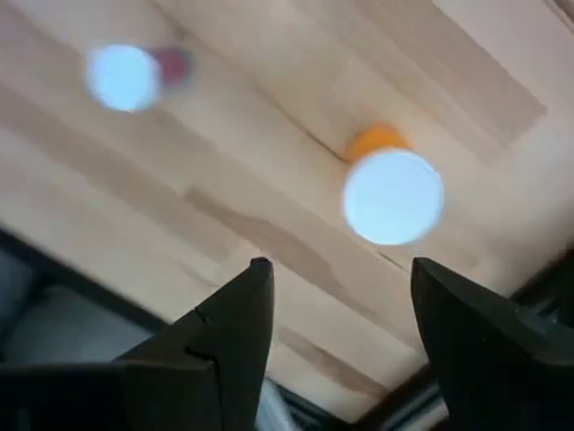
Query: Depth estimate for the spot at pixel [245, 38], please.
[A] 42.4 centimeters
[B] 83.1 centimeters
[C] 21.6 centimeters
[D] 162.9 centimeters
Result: [C] 21.6 centimeters
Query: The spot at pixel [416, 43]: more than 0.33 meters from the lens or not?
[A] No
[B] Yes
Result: [A] No
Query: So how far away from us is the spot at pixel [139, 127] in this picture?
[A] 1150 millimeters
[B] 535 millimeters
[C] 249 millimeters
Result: [C] 249 millimeters
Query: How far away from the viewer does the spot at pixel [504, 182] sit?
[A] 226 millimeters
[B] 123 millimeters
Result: [A] 226 millimeters
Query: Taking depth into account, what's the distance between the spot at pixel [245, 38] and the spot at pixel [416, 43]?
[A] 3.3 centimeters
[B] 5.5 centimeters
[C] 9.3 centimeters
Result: [C] 9.3 centimeters
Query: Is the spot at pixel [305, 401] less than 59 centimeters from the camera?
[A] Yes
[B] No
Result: [A] Yes
